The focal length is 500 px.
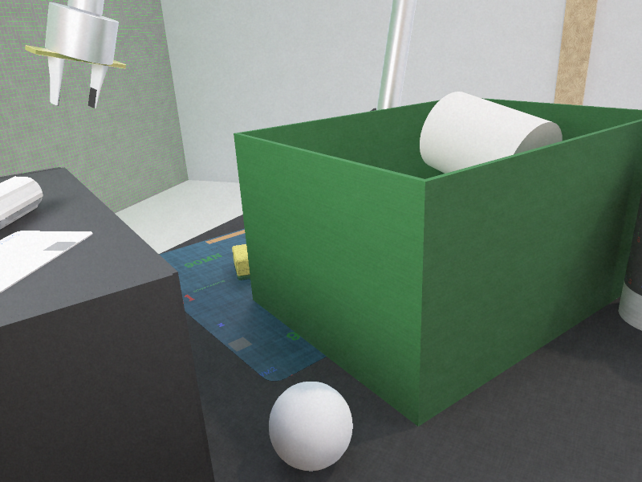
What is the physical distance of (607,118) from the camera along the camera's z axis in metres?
0.617

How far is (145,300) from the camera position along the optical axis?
0.245 meters

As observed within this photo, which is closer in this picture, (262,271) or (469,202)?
(469,202)

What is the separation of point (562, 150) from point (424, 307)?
19.8 centimetres

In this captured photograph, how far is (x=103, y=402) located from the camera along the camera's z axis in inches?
9.75

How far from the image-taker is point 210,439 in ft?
1.426

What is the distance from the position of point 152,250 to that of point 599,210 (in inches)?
18.01

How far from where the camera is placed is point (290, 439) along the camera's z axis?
1.205 ft

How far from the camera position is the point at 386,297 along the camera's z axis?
16.70 inches

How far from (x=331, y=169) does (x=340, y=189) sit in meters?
0.020

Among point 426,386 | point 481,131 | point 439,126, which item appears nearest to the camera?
point 426,386

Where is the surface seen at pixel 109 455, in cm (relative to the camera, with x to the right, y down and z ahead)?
(-10.9, 11.0, 25.8)

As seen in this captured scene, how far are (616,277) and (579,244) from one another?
125 millimetres

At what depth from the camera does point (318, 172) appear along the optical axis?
459 mm

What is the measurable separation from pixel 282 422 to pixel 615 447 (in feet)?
0.888

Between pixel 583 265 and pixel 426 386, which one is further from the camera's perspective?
pixel 583 265

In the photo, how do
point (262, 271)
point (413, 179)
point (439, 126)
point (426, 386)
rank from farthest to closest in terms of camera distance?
point (262, 271) > point (439, 126) > point (426, 386) > point (413, 179)

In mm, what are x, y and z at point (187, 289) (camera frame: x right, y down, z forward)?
(-188, 68, 701)

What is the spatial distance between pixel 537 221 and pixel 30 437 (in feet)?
1.365

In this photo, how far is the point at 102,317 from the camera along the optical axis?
235 mm

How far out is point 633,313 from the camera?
0.558m

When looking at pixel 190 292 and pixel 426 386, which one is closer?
pixel 426 386

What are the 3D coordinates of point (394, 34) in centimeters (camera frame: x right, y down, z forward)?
(13.1, -36.6, 88.7)
